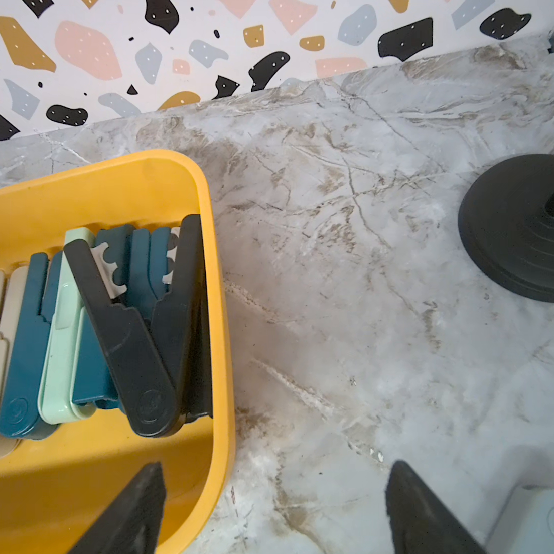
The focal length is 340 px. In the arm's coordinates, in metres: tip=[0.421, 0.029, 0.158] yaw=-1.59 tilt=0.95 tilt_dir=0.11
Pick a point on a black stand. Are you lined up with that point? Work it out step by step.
Black stand: at (549, 221)
Spot straight below the gripper: (315, 478)
Gap right in the picture ≈ 0.173 m
Gap up in the picture ≈ 0.152 m
Picture right, in the arm's axes = (cos(yaw), sin(yaw)) = (cos(-1.59), sin(-1.59)) = (-0.019, -1.000)
Picture up, in the arm's axes = (-sin(yaw), cos(yaw)) = (1.000, -0.019)
Move = gap right × picture right + gap up × picture up = 0.173 × (-0.019, -1.000) + 0.152 × (1.000, -0.019) = (0.149, -0.176) m
Target = tip + move = (0.421, 0.029) + (0.149, -0.176) = (0.570, -0.147) m
Length of the move = √(0.149² + (-0.176)²) = 0.231 m
Lined up (within 0.02 m)? 0.231 ≥ 0.02, so no
